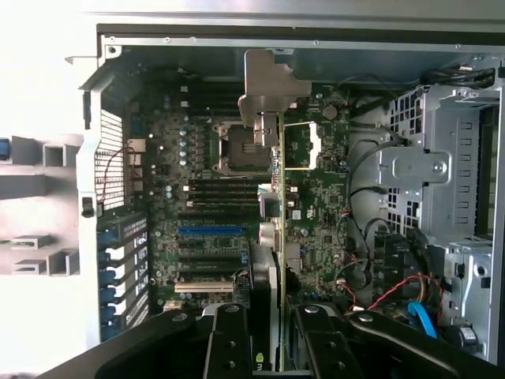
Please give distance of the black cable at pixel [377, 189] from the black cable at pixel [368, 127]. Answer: 92 millimeters
